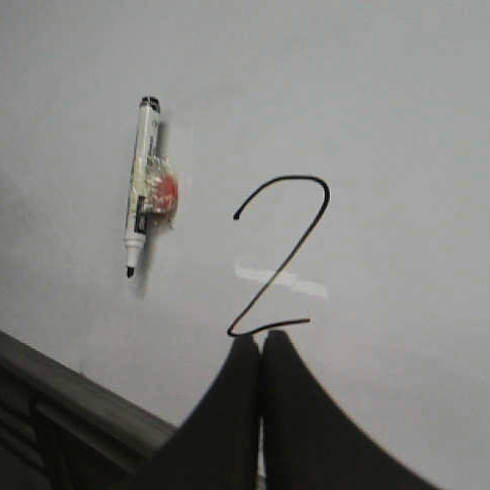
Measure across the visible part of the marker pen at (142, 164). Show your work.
Physical size ≈ 13.2 cm
Opposite edges: (129, 277), (151, 97)
Size in the image = √((151 − 129)² + (277 − 97)²) = 181 px
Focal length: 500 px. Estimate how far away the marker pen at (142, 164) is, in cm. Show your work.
Distance from the camera = focal length × physical size / size in the image = 500 × 13.2 / 181 = 36.5 cm
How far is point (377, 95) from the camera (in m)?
0.288
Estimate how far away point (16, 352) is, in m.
0.434
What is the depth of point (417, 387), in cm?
24.0
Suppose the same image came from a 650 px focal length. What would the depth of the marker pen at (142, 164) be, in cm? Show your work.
Distance from the camera = focal length × physical size / size in the image = 650 × 13.2 / 181 = 47.4 cm
